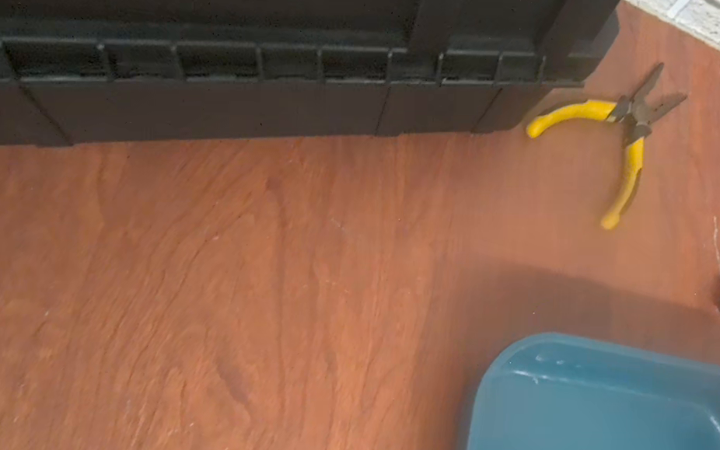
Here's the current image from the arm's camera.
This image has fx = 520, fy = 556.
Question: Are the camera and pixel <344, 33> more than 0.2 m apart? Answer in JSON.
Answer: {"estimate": true}

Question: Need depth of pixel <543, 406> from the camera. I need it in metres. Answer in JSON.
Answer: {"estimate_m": 0.332}

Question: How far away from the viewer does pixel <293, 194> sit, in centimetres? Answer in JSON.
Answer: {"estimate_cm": 36.3}

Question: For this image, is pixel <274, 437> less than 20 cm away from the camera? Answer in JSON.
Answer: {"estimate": false}

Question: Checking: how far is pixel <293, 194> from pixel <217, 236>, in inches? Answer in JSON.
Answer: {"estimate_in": 2.0}

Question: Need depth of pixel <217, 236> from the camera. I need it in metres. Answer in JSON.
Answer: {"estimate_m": 0.351}

